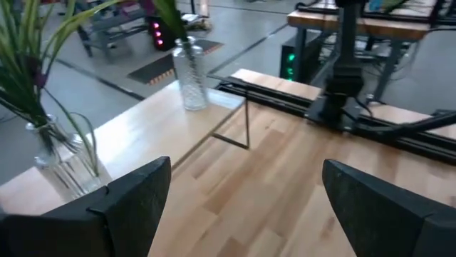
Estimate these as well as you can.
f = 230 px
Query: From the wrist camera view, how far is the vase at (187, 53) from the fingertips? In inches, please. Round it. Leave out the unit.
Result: 14
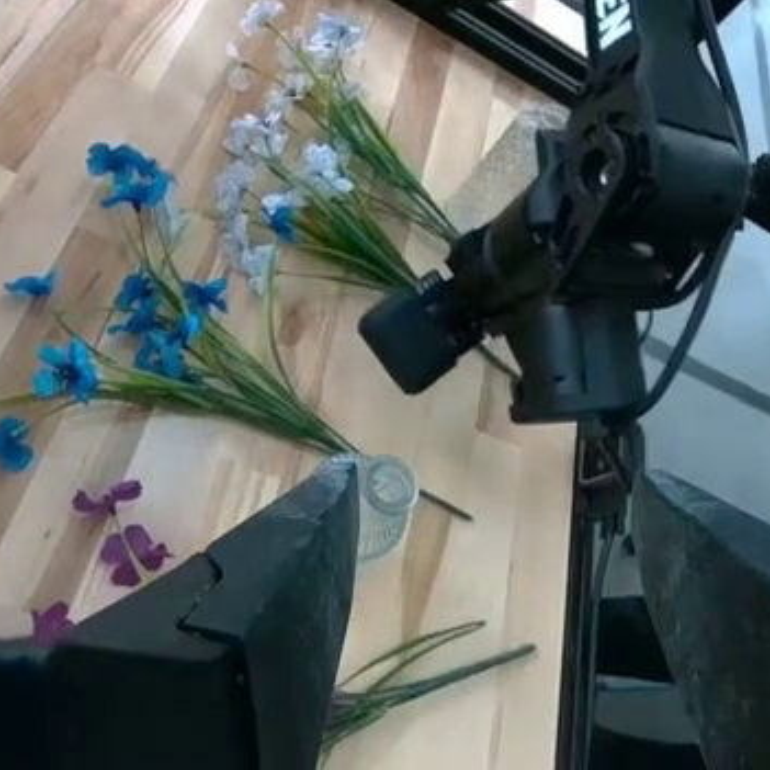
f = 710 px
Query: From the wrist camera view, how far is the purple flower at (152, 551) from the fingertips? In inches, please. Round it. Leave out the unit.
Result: 13
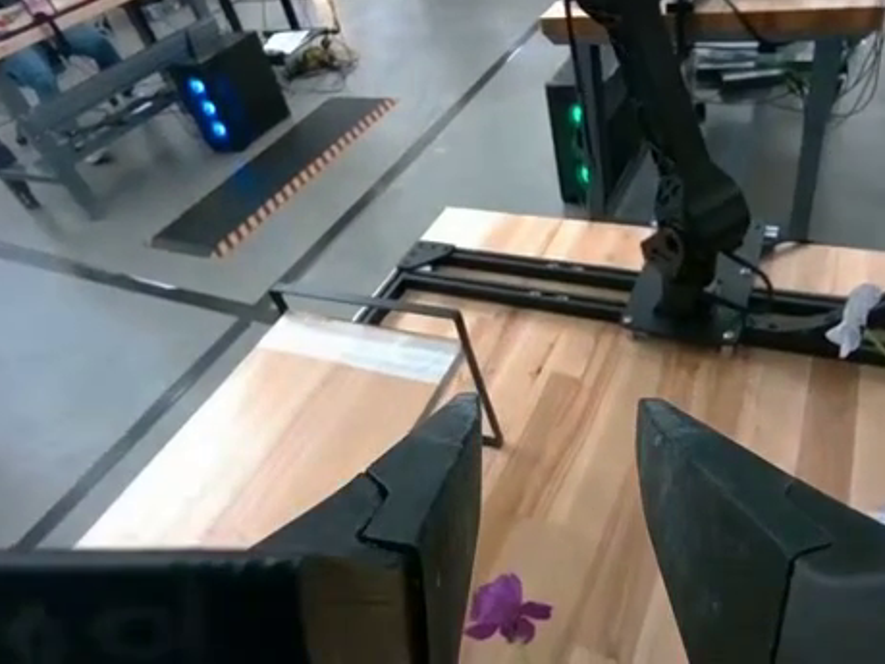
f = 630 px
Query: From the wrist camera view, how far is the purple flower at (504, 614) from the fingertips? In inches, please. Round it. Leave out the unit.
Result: 7
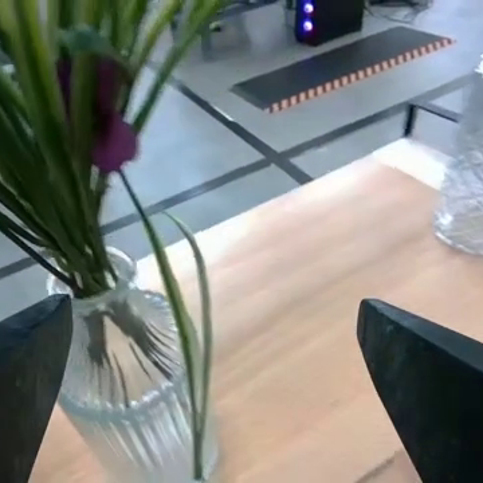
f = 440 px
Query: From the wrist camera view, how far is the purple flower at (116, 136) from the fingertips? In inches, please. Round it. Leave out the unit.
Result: 2
